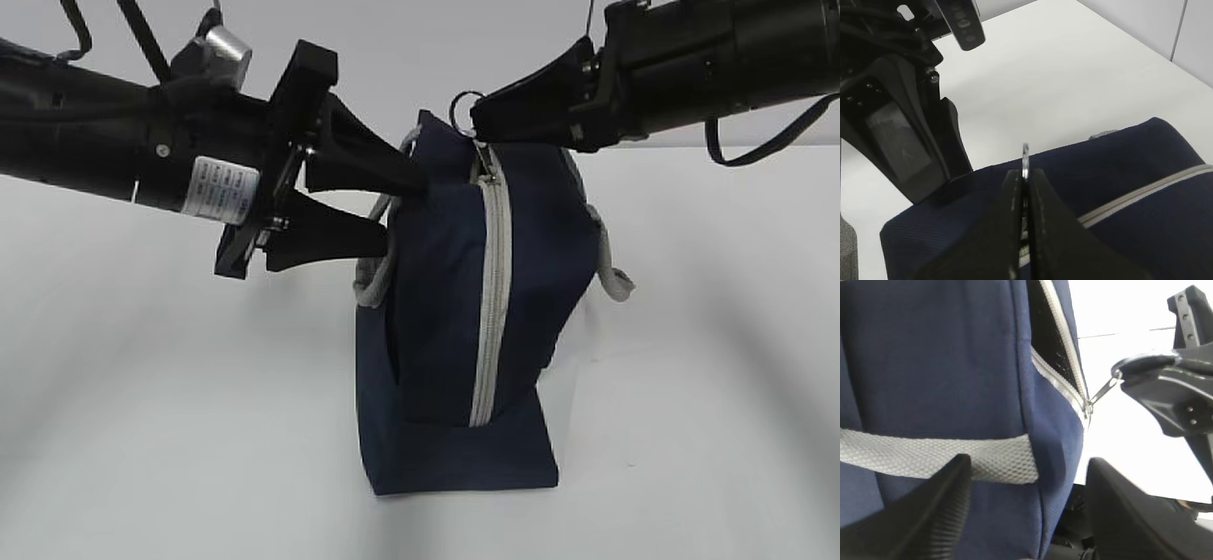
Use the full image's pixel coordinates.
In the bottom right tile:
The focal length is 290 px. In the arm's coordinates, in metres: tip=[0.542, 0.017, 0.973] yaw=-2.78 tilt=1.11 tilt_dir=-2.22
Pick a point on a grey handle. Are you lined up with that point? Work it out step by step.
Grey handle: at (928, 455)
Where the gripper would land, going straight down: (999, 491)
Error right in the picture: about -0.022 m
Error up in the picture: about 0.016 m
Picture right, in the arm's axes = (cos(yaw), sin(yaw)) = (cos(-2.78), sin(-2.78)) = (-0.935, -0.354)
Picture up, in the arm's axes = (-sin(yaw), cos(yaw)) = (0.354, -0.935)
Move = error right * picture right + error up * picture up = -0.022 * (-0.935, -0.354) + 0.016 * (0.354, -0.935) = (0.026, -0.007) m
New position = tip + move = (0.542, 0.017) + (0.026, -0.007) = (0.568, 0.010) m
Length of the move = sqrt(0.026^2 + (-0.007)^2) = 0.027 m
Lined up (within 0.02 m)? 0.027 >= 0.02, so no
